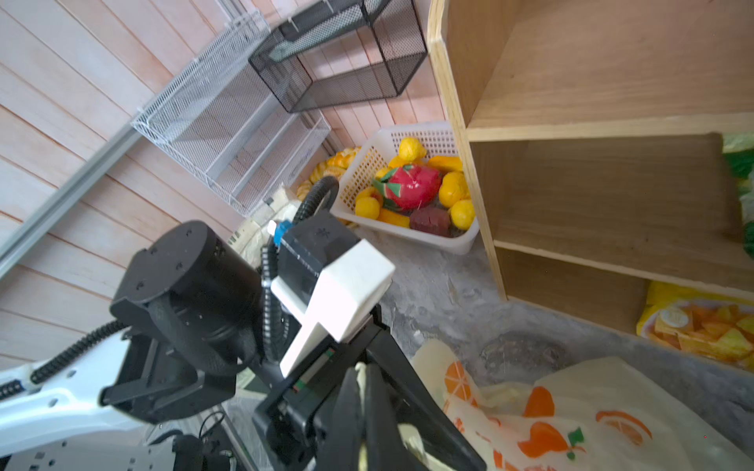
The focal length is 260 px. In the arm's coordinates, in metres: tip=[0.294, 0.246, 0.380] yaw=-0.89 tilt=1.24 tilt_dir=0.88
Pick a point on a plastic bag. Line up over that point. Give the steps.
Plastic bag: pixel (642, 439)
Spot straight below the gripper: (403, 402)
Offset right in the image ≈ 0.125 m
Offset up in the image ≈ -0.003 m
Image right, in the arm's axes = (cos(yaw), sin(yaw)) = (cos(-0.89), sin(-0.89)) = (0.629, -0.777)
Image up, in the arm's axes = (-sin(yaw), cos(yaw)) = (0.777, 0.629)
Move = offset right · image right + offset up · image up = 0.125 · (0.629, -0.777) + (-0.003) · (0.777, 0.629) = (0.076, -0.099) m
Goal = tip + move = (0.294, 0.246) + (0.076, -0.099) = (0.370, 0.147) m
Length of the move = √(0.076² + (-0.099)²) = 0.125 m
Lined up before moving (within 0.02 m)? 0.125 ≥ 0.02, so no
